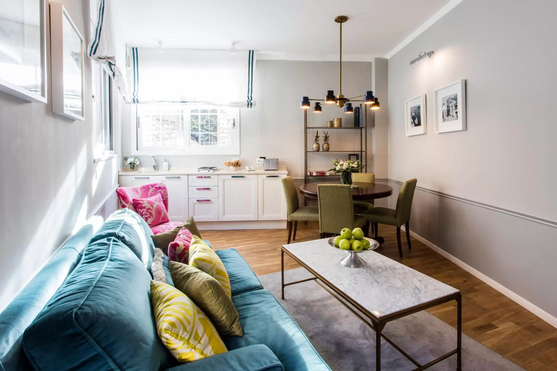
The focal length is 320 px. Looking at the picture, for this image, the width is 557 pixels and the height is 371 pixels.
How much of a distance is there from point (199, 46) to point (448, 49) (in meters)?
3.33

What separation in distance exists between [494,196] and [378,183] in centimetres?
162

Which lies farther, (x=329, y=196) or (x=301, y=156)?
(x=301, y=156)

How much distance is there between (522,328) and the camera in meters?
2.13

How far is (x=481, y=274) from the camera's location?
9.69 ft

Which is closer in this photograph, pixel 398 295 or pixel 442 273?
pixel 398 295

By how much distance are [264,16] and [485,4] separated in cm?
220

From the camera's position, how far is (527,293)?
243 cm

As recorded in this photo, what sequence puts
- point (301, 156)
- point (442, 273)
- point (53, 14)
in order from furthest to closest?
point (301, 156) → point (442, 273) → point (53, 14)

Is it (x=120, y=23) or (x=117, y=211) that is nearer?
(x=117, y=211)

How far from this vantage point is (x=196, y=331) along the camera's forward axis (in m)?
1.10

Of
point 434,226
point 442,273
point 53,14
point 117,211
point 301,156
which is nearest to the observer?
point 53,14

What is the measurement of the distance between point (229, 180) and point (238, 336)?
3.48 m

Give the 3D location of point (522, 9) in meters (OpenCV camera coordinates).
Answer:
(1.89, -1.36, 2.44)

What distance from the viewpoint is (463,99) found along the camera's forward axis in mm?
3119

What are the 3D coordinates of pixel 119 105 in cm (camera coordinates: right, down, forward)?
(-229, -114, 454)

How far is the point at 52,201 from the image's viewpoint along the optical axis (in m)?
1.54

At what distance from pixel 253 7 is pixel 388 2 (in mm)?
1445

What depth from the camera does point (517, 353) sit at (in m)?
1.86

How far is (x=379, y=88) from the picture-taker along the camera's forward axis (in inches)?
200

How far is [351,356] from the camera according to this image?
1840mm

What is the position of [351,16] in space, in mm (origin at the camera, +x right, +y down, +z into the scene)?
(845, -1967, 3672)

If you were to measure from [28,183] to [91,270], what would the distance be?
1.73 ft
